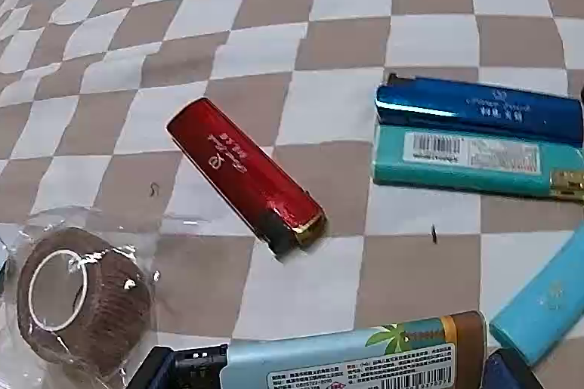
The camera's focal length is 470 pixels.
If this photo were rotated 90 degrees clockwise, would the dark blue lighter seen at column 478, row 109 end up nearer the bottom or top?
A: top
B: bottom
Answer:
B
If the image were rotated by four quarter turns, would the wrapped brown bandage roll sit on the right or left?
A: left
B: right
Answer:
A
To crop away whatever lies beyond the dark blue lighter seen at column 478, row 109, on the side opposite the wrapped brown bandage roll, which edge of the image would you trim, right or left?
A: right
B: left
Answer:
A
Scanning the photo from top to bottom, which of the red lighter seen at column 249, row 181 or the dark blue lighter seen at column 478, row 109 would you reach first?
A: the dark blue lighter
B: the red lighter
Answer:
A
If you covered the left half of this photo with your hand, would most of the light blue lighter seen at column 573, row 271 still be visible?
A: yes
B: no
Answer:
A
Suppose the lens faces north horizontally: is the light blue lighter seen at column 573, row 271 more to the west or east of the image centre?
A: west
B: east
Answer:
B
